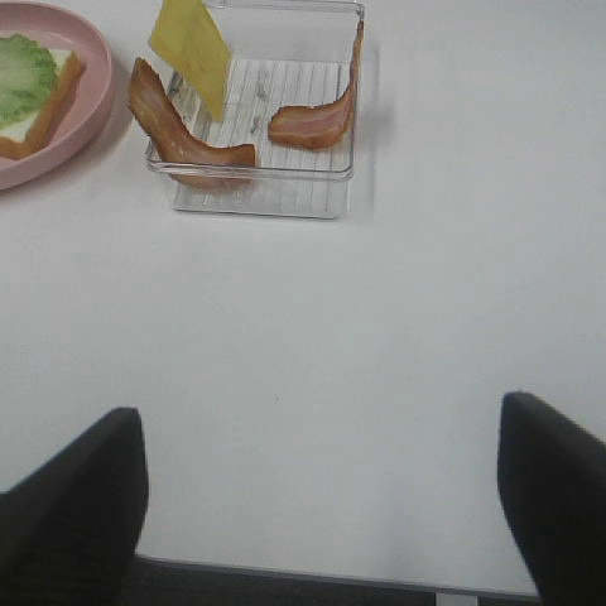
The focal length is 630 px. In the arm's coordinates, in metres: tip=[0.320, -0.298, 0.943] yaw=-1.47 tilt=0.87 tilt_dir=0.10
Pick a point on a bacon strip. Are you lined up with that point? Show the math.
Bacon strip: pixel (317, 126)
Going straight down, the gripper lands at: (305, 560)
Offset right in the image ≈ 0.009 m
Offset up in the image ≈ 0.291 m
Image right, in the arm's axes = (cos(yaw), sin(yaw)) = (cos(-1.47), sin(-1.47)) = (0.101, -0.995)
Image up, in the arm's axes = (-sin(yaw), cos(yaw)) = (0.995, 0.101)
Move = offset right × image right + offset up × image up = 0.009 × (0.101, -0.995) + 0.291 × (0.995, 0.101) = (0.290, 0.020) m
Goal = tip + move = (0.320, -0.298) + (0.290, 0.020) = (0.610, -0.278) m
Length of the move = √(0.290² + 0.020²) = 0.291 m
Lined up (within 0.02 m)? 0.291 ≥ 0.02, so no
